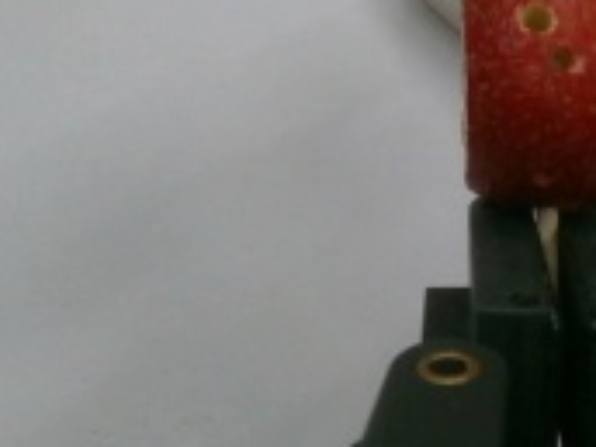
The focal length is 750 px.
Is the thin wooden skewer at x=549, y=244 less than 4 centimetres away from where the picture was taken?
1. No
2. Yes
1
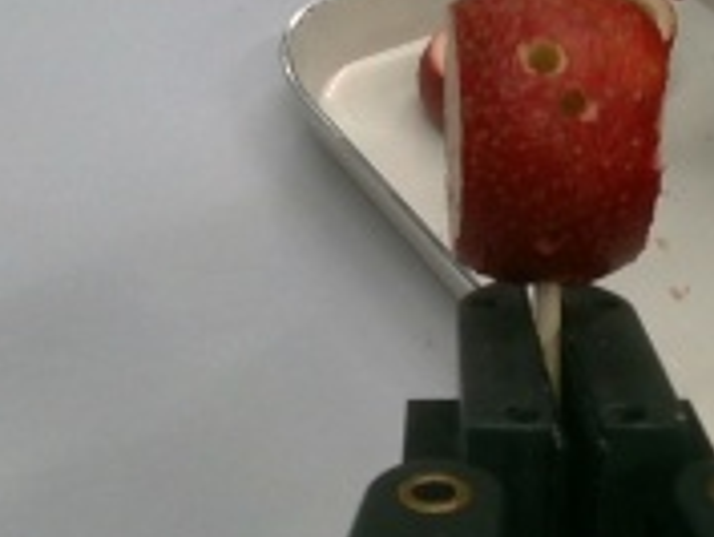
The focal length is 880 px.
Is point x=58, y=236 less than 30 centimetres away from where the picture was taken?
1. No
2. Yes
2
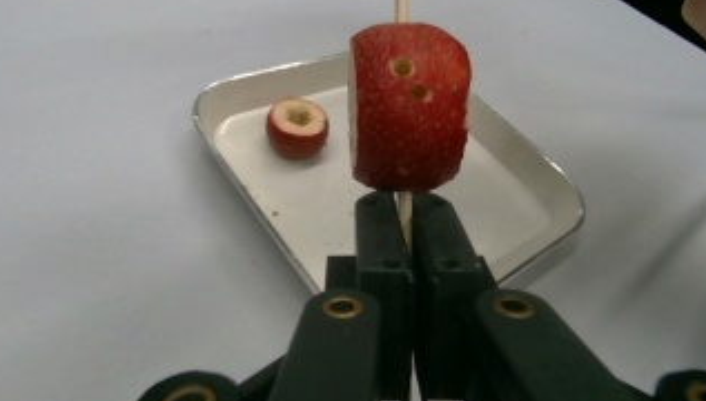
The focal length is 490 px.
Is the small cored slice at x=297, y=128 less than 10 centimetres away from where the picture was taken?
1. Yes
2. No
2
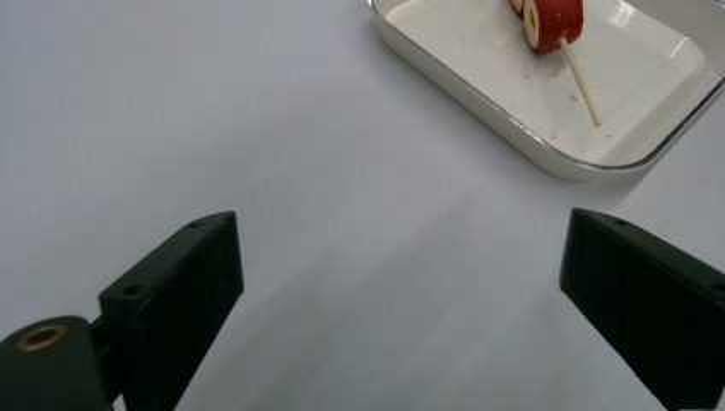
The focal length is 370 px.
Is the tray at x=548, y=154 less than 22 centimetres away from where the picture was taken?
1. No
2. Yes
2
